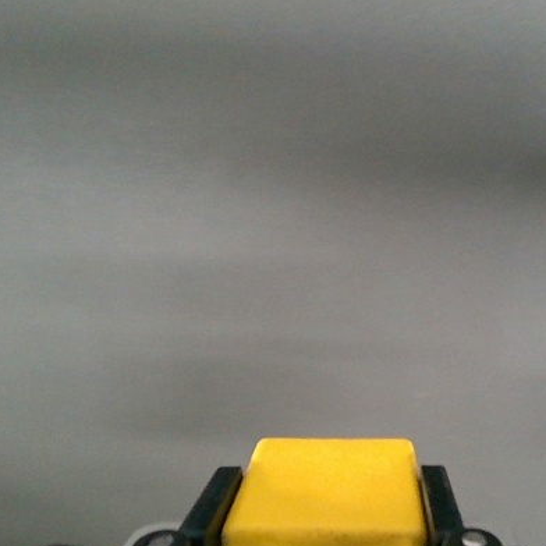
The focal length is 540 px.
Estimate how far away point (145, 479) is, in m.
0.421
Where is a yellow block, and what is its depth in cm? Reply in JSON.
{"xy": [325, 528], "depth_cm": 12.3}
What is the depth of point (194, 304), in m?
0.387
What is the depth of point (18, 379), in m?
0.412
